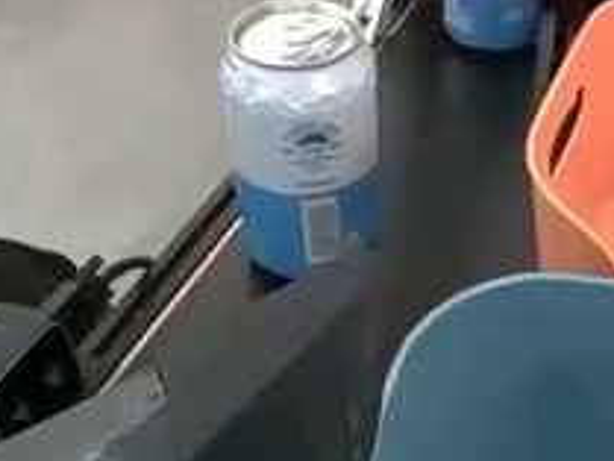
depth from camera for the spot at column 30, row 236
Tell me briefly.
About 1.72 m from the camera.

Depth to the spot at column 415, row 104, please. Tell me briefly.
Somewhere near 0.58 m.

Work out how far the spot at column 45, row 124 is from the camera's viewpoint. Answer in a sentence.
The camera is 1.95 m from the spot at column 45, row 124.

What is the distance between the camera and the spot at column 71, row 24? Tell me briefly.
Close to 2.22 m.

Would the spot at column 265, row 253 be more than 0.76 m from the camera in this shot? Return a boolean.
false

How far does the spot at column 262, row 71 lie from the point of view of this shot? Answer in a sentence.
The depth is 0.42 m.

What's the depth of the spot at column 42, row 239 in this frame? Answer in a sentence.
The depth is 1.71 m.

